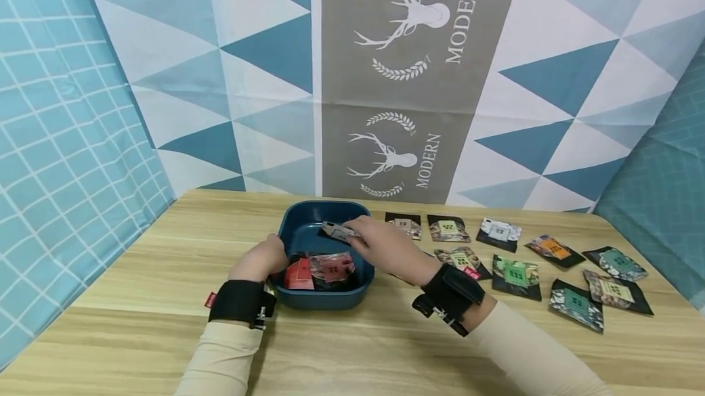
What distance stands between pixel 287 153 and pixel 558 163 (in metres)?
0.58

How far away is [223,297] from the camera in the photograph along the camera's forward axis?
15.26 inches

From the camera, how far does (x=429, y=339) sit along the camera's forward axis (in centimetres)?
46.2

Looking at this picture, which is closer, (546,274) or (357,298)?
(357,298)

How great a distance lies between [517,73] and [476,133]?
0.457 feet

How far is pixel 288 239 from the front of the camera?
24.02 inches

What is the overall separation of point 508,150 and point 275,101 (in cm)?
48.6

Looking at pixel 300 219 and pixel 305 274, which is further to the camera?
pixel 300 219

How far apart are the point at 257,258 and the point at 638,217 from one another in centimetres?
75.4

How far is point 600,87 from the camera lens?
528 millimetres

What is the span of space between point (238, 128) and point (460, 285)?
541 mm

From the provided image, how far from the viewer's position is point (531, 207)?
2.385ft

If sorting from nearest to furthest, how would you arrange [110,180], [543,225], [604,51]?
[604,51] < [110,180] < [543,225]

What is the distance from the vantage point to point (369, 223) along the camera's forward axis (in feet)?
1.43

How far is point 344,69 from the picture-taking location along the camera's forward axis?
56.2cm

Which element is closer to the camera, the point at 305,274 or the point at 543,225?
the point at 305,274

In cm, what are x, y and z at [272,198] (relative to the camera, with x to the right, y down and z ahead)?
(-18.8, 0.0, 74.6)

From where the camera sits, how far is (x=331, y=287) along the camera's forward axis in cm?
53.1

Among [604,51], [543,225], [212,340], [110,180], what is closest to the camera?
[212,340]

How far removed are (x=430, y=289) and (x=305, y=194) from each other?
18.11 inches

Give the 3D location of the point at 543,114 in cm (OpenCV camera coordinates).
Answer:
(36.0, -17.4, 57.7)

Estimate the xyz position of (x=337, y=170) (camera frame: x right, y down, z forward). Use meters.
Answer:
(-0.034, -0.070, 0.714)

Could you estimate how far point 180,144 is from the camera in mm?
677
